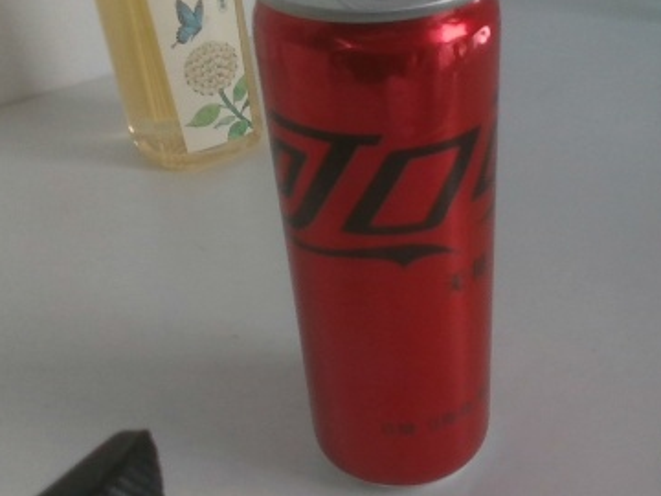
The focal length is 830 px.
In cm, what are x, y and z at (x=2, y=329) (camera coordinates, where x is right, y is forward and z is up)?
(-12.4, 32.7, -3.1)

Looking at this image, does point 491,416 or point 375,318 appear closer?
point 375,318

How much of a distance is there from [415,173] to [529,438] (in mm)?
115

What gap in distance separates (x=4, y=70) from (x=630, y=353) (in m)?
0.408

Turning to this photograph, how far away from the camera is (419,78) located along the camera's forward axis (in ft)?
0.549

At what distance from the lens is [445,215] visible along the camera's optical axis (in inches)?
7.54

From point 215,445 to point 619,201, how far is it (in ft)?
0.696

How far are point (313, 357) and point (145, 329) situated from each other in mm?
112

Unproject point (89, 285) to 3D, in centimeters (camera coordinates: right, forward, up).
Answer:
(-9.8, 34.8, -1.5)

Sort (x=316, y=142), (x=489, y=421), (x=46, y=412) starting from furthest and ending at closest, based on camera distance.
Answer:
(x=46, y=412) > (x=489, y=421) > (x=316, y=142)

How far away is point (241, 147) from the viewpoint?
44.1 cm

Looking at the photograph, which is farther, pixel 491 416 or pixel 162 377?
pixel 162 377

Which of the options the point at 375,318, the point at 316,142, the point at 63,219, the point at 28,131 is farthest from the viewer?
the point at 28,131

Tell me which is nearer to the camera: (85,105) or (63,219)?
(63,219)

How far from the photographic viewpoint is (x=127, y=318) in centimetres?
32.6

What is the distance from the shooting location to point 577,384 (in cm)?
27.3

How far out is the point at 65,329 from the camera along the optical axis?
1.063 feet

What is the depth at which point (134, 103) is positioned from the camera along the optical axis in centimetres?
41.8

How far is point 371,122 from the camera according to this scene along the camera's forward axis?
0.565 ft

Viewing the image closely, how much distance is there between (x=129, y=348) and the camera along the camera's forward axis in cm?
31.1

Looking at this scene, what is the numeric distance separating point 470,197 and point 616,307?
0.450 ft

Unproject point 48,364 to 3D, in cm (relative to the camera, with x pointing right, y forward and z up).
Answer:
(-10.1, 30.7, -4.2)

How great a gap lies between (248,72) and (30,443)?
22.1 centimetres
